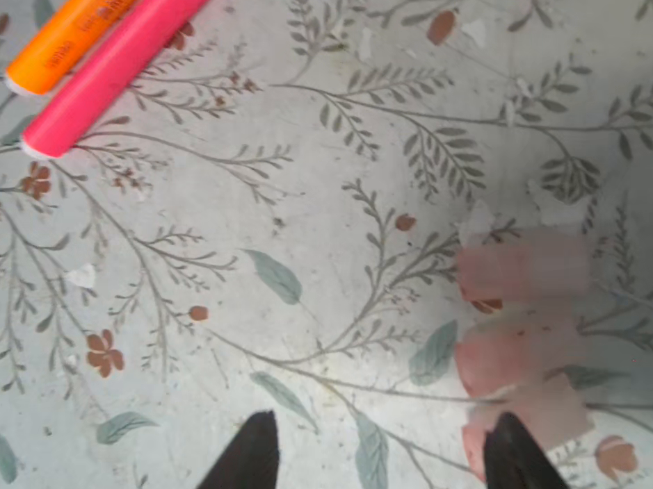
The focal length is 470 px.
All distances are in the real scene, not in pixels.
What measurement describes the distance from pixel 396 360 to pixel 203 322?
2.95 inches

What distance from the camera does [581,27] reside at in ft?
0.40

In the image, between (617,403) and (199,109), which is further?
(199,109)

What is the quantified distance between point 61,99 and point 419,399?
166 millimetres

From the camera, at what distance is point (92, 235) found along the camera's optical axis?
0.673ft

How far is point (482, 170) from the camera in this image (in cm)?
14.1

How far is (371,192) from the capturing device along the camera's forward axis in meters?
0.16

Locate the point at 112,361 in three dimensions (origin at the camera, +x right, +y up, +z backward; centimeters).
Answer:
(-8.3, -4.2, -20.7)

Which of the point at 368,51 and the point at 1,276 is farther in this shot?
the point at 1,276

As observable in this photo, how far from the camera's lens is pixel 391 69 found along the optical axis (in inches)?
5.81

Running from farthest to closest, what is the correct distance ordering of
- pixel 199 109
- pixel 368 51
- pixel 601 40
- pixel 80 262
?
pixel 80 262, pixel 199 109, pixel 368 51, pixel 601 40

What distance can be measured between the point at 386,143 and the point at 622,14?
0.08 meters

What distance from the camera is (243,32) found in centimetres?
16.8

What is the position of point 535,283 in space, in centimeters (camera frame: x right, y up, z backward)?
(6.1, -1.0, -13.3)

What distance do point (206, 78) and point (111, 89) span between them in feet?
0.12

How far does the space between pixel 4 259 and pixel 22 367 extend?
0.04 m

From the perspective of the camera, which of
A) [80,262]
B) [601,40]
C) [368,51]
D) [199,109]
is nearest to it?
[601,40]

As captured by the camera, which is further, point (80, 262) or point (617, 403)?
point (80, 262)

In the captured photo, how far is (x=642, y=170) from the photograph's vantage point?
0.12m

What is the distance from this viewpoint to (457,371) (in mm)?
152

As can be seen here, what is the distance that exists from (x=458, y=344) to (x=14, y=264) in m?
0.19

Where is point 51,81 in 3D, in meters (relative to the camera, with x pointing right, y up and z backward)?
(-0.109, 0.063, -0.197)

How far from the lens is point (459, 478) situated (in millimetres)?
157
